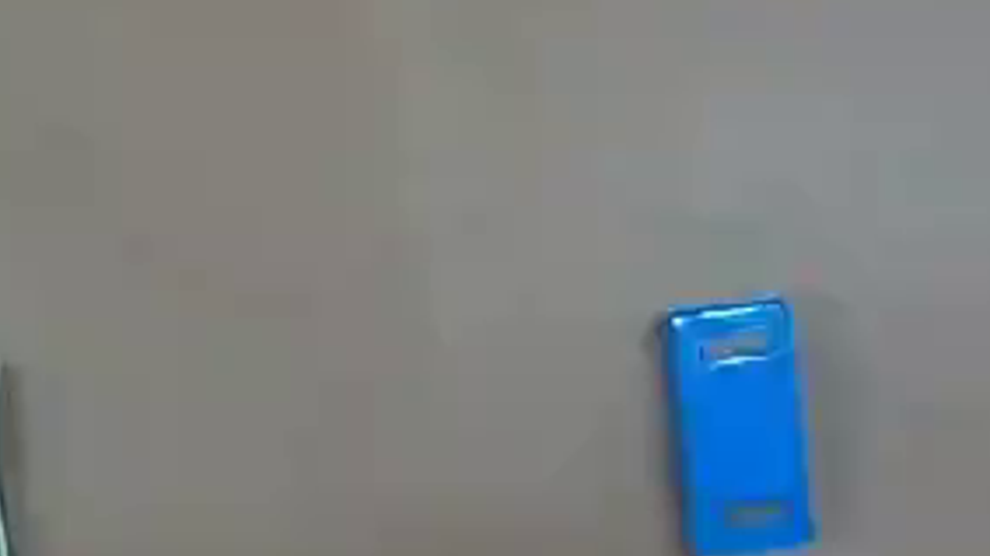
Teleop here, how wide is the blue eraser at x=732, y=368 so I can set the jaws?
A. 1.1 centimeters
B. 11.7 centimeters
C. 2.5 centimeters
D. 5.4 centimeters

D.

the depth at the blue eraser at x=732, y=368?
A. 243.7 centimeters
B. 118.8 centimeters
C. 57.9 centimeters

C.

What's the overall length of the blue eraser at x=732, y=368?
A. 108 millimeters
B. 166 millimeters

A.

